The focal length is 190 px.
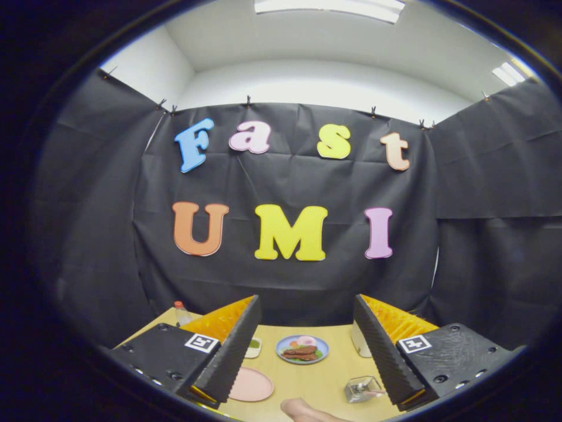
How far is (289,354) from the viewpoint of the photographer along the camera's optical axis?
1.581ft

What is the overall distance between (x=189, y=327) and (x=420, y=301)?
3.854 feet

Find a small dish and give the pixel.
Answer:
(253,347)

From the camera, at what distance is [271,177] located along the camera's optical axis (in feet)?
3.184

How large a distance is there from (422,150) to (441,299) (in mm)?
1048

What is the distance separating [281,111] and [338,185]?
2.204ft

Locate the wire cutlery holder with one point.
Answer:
[363,388]

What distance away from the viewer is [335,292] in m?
0.845

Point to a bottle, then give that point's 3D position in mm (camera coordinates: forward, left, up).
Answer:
(181, 313), at (508, 381, -412)

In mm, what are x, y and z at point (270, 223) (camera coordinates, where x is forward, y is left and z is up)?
(930, 51, -67)

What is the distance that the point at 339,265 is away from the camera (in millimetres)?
865

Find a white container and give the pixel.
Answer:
[361,343]

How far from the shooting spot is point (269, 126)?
3.451ft

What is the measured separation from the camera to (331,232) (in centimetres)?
90.8

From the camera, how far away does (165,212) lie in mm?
949

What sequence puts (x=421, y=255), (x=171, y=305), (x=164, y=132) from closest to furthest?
1. (x=421, y=255)
2. (x=171, y=305)
3. (x=164, y=132)

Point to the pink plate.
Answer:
[250, 384]

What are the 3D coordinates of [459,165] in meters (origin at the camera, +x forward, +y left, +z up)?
(0.616, -0.913, 0.290)

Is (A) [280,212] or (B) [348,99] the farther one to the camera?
(B) [348,99]

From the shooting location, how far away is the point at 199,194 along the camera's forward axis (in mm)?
972

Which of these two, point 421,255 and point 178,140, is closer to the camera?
point 421,255

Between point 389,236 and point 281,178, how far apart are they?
0.668m

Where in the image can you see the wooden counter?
(305, 381)
